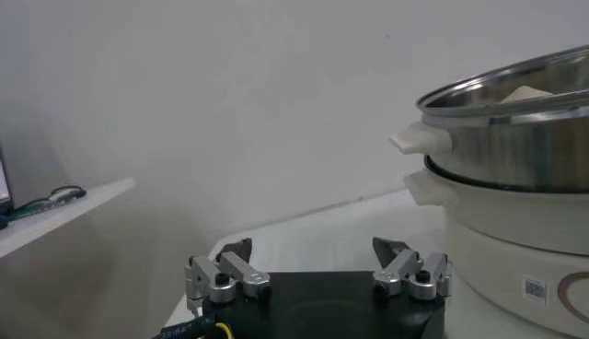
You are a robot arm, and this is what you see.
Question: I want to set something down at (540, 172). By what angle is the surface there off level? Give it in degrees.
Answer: 88 degrees

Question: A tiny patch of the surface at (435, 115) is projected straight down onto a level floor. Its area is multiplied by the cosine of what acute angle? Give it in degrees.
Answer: 84 degrees

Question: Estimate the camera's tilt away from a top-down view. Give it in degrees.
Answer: 76 degrees

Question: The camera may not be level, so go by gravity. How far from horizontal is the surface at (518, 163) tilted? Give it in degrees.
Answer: 87 degrees

